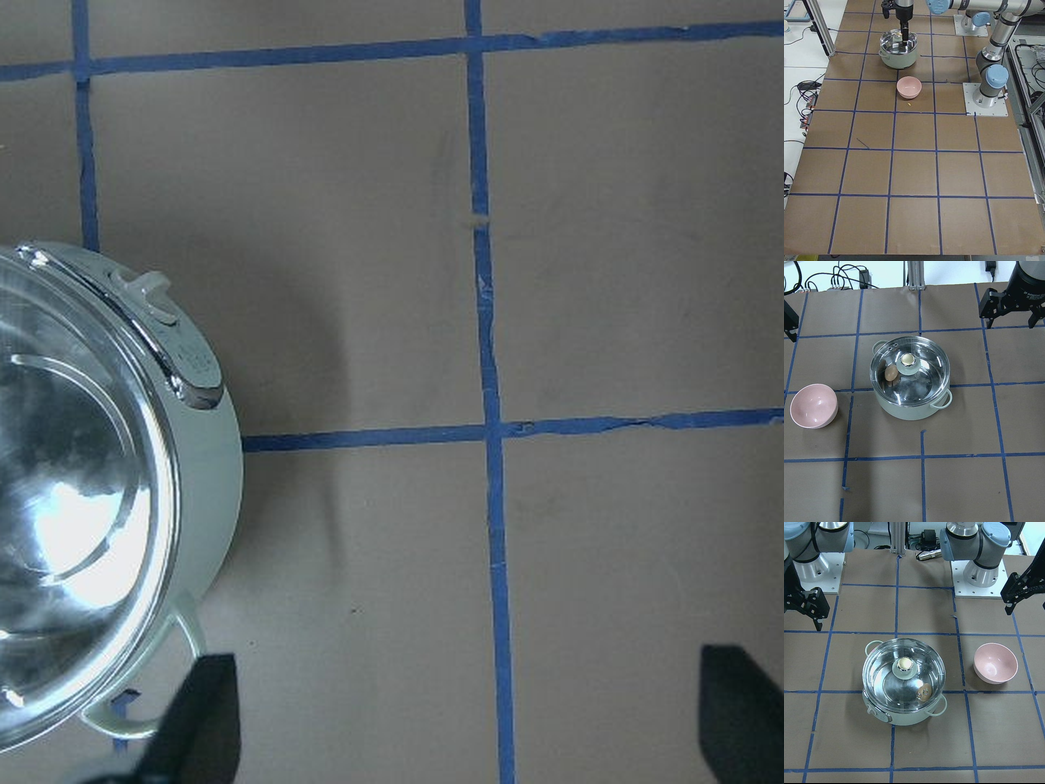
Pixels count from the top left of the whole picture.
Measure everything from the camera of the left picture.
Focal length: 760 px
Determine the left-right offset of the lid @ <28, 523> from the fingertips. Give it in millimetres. Roughly 230 millimetres to the left.
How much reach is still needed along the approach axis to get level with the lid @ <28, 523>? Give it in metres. 0.271 metres ahead.
